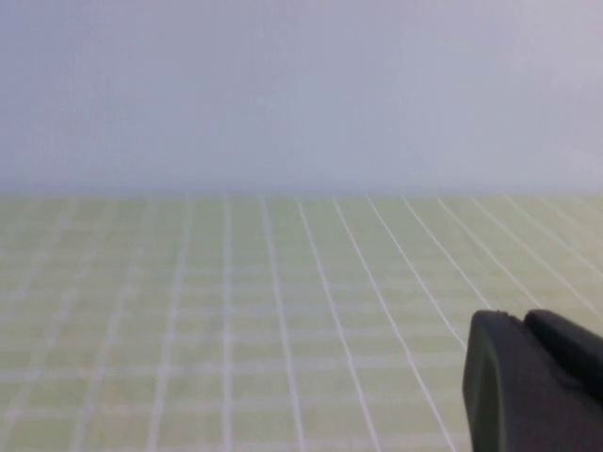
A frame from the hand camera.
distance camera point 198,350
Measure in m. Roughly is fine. about 0.43 m
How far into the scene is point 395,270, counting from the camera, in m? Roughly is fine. about 0.57 m
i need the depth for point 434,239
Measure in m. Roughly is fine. about 0.64 m
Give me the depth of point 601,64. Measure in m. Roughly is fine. about 0.75 m
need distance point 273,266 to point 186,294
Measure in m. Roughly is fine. about 0.10 m
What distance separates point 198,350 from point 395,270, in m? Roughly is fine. about 0.22 m
